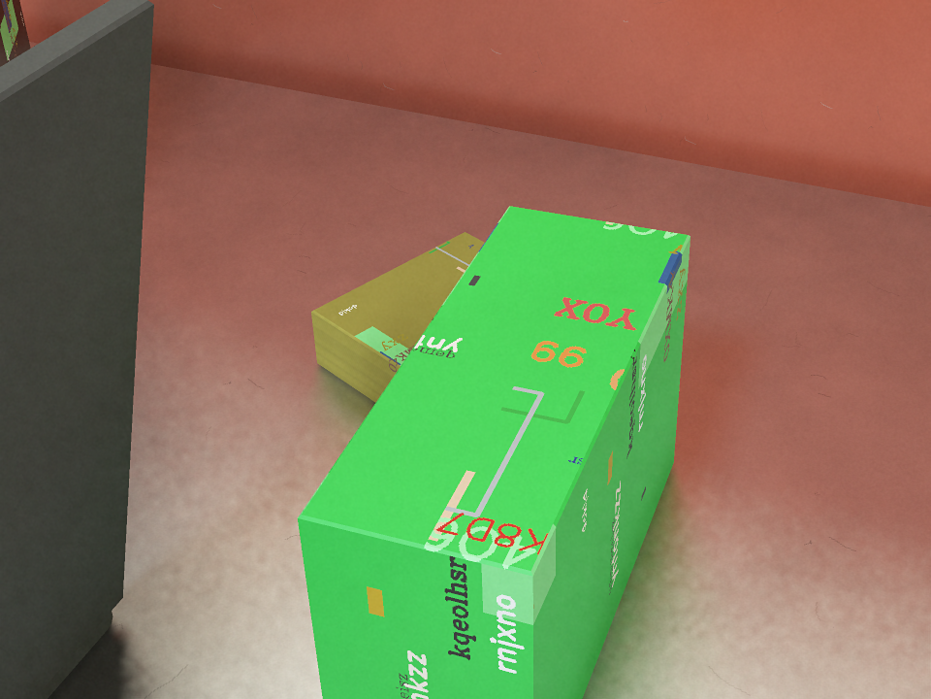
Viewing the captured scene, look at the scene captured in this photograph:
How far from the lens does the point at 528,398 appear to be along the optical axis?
15.48 inches

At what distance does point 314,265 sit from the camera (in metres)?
0.639

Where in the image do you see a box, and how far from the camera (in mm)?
(504,472), 368 mm

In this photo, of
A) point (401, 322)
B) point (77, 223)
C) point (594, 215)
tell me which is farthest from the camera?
point (594, 215)

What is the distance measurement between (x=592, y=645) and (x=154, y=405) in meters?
0.219

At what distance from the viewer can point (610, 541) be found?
42.7 centimetres

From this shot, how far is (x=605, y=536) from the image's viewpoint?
1.372 feet

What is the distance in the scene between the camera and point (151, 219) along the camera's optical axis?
677mm

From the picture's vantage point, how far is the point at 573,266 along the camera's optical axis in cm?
44.8

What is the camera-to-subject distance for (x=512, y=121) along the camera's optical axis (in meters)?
0.757

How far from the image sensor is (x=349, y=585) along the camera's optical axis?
0.366 m

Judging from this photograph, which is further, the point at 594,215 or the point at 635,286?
the point at 594,215

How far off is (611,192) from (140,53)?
392mm

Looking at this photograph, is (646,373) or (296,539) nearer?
(646,373)

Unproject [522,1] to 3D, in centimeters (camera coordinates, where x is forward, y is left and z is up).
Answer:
(71.4, -2.9, 17.8)

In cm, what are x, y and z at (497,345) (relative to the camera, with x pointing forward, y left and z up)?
(41.4, -1.0, 0.1)

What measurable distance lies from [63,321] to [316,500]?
3.07 inches

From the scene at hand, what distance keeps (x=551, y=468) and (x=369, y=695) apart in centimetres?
8.4
